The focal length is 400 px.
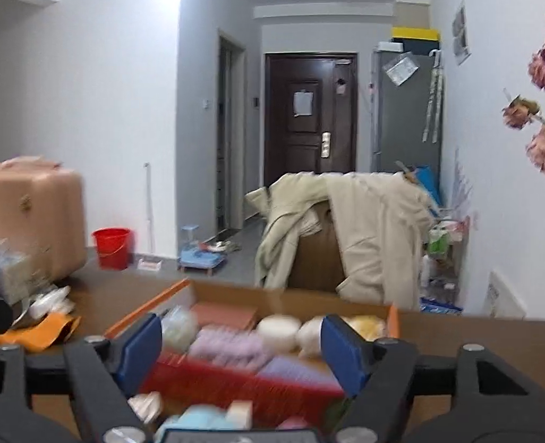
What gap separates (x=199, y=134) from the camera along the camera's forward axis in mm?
3305

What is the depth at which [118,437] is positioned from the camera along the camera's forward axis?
0.171 feet

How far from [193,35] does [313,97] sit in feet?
6.880

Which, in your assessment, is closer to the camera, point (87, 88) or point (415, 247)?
point (415, 247)

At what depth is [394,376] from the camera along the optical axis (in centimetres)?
7.8

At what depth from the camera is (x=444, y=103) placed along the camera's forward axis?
8.766 ft

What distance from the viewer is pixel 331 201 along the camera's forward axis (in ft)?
4.003

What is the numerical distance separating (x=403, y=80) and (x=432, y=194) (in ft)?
3.016

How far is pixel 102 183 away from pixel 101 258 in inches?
25.14

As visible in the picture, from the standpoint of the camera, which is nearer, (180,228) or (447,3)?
(447,3)

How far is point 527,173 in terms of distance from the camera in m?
1.103

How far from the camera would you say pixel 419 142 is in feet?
9.486

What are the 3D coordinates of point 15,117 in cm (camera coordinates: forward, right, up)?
(324.8, -254.4, 105.7)

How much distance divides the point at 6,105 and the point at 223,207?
2.602m

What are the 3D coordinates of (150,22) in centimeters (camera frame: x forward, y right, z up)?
(274.0, -93.9, 158.1)

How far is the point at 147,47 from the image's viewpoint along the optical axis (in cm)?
278.6

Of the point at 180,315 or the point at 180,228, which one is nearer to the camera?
the point at 180,315
